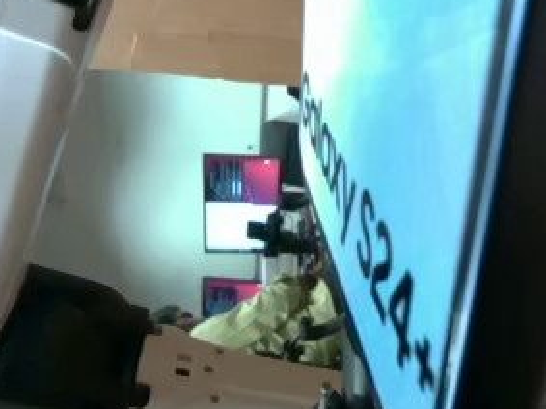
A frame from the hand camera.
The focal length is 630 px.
- Going by depth from the camera, is the surface at x=174, y=132 the nearer one relative to the surface at x=209, y=361? (yes/no)
- no
- Going by depth from the camera, is the surface at x=242, y=39 the nearer one relative to the surface at x=166, y=101? (yes/no)
- yes
- Going by depth from the camera, is the surface at x=2, y=151 the nearer one relative to the surface at x=186, y=259? (yes/no)
- yes
- Distance from camera to the surface at x=220, y=242: does it exceed 6 feet? (yes/no)
- yes
